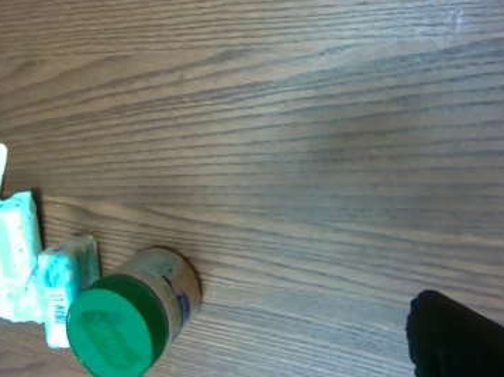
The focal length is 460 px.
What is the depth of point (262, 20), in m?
0.312
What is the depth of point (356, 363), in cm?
31.6
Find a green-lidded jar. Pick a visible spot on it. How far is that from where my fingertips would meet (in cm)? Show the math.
Where the fingertips would meet: pixel (189, 312), depth ≈ 9.5 cm
Green-lidded jar: pixel (130, 314), depth ≈ 28.5 cm
Forward = object depth - fingertip depth = 28.5 - 9.5 = 19.0 cm
Right of the fingertips ≈ -3.7 cm
Down from the fingertips ≈ 7.1 cm
Total distance = sqrt(forward^2 + right^2 + down^2) = sqrt(19.0^2 + (-3.7)^2 + 7.1^2) = 20.6 cm
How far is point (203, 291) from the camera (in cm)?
35.5
